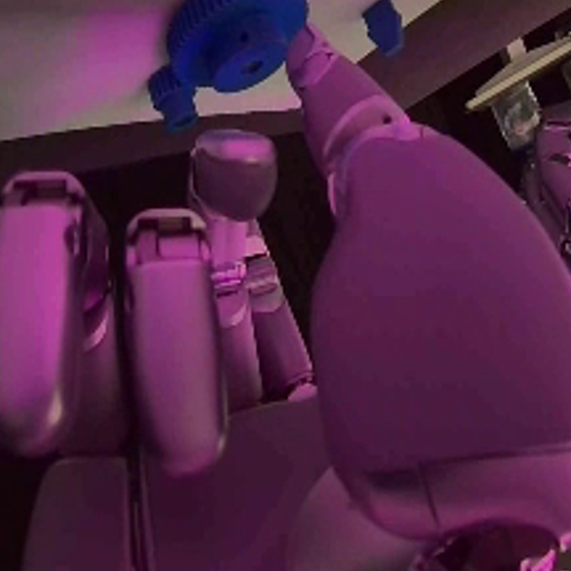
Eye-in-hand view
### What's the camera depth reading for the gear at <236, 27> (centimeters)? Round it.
about 12 cm

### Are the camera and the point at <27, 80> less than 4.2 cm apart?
nope

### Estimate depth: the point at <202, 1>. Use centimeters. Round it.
about 10 cm

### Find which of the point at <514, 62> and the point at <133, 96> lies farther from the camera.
the point at <514, 62>

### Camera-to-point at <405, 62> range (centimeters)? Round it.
about 31 cm

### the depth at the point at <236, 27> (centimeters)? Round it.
about 12 cm

